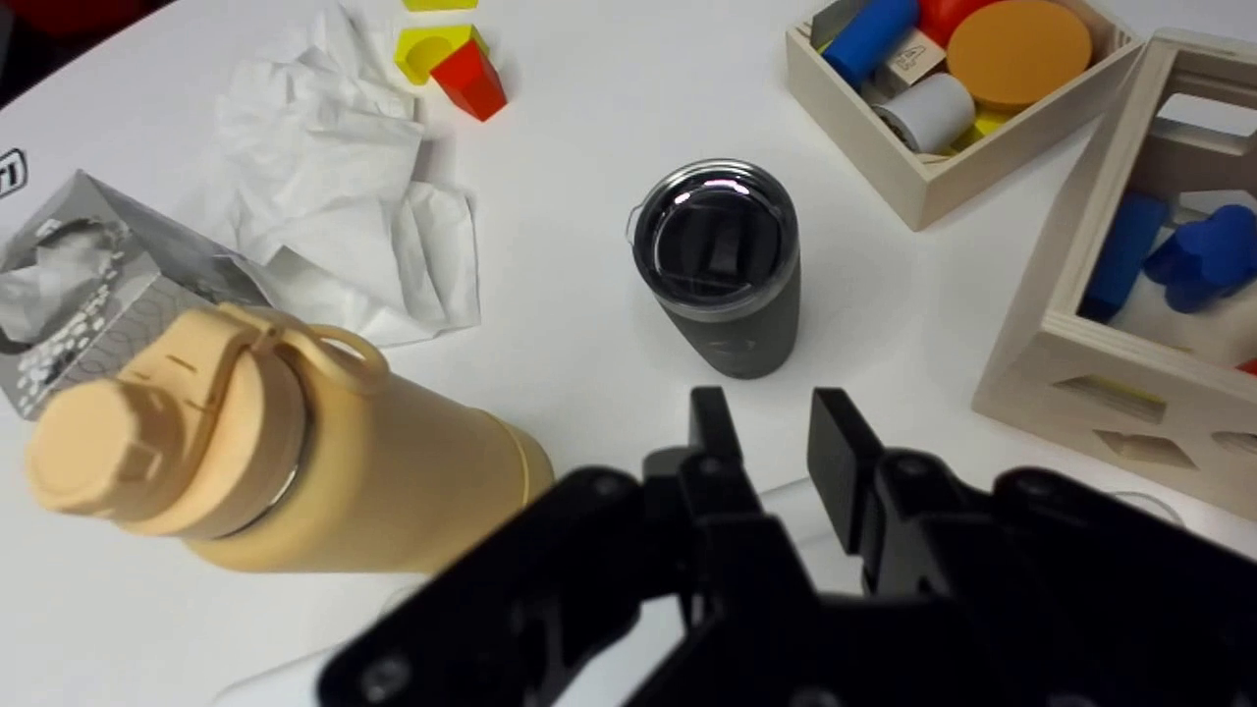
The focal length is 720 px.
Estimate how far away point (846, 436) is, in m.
0.141
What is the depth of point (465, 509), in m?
0.335
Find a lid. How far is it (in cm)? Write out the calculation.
Pixel: (718, 232)
Endpoints: (633, 241), (796, 229)
Size in the image = sqrt((796 - 633)^2 + (241 - 229)^2) = 163 px
Actual size: about 7.0 cm
Depth = focal length * actual size / size in the image = 720 * 7.0 / 163 = 30.9 cm
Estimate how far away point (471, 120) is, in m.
0.535
